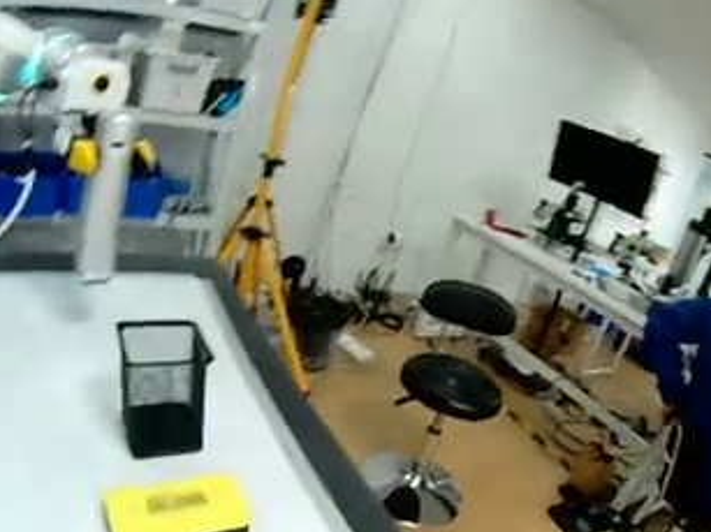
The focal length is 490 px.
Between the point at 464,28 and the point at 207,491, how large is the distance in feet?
10.364

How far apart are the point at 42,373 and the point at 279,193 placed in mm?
2353

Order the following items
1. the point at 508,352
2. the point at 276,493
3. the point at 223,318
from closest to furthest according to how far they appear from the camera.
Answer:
the point at 276,493 → the point at 223,318 → the point at 508,352

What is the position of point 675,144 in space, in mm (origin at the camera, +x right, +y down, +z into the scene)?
(3277, -1476, 4316)

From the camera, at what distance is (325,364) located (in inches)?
82.77

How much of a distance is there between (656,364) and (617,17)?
128.35 inches

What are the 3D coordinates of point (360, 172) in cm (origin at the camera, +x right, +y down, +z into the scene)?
(1.5, -56.8, 292.9)

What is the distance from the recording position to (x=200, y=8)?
5.531 feet

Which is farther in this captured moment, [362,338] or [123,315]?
[362,338]

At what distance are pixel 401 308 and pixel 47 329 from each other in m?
2.716

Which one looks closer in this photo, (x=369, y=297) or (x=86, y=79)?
(x=86, y=79)

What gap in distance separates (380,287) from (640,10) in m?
2.837

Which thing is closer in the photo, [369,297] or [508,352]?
[508,352]

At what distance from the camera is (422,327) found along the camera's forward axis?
2.854 m

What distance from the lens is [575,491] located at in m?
1.663

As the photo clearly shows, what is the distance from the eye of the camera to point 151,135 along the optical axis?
2230 millimetres

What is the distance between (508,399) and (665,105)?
3693 mm

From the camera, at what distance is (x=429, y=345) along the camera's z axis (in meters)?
2.761

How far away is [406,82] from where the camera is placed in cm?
284.9

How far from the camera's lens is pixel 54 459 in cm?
34.3

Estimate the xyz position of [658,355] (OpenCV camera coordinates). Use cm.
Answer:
(88.1, 23.5, 121.2)

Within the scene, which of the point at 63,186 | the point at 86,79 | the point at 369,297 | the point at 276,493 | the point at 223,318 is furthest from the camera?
the point at 369,297

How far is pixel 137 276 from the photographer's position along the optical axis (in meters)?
0.742
